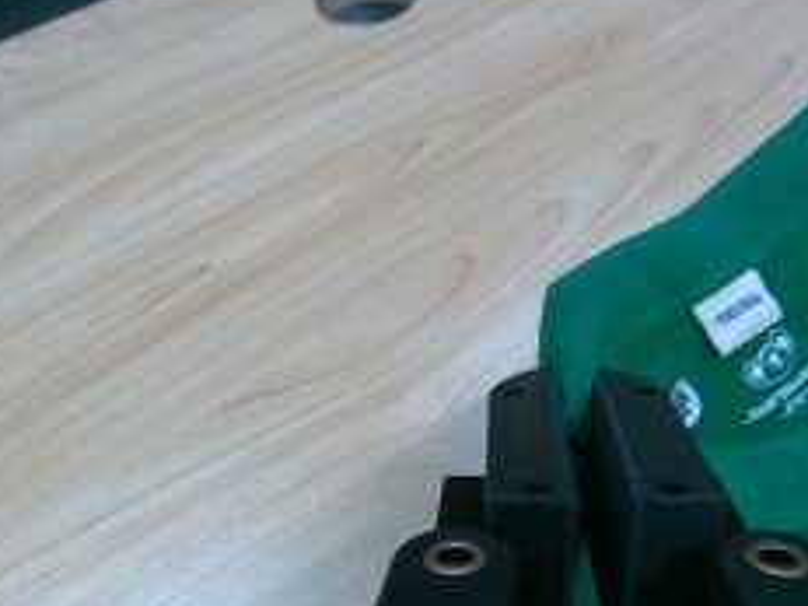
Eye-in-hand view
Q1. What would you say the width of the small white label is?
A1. Approx. 1.4 centimetres.

